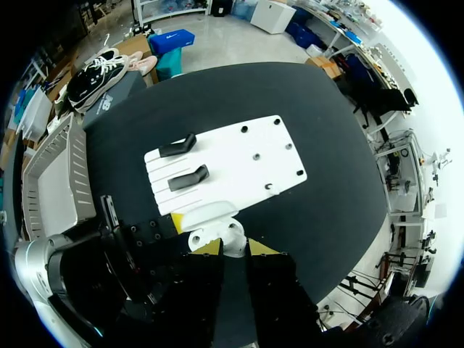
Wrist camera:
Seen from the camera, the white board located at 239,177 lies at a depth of 27.7 cm.
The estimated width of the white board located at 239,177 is 15.7 cm.
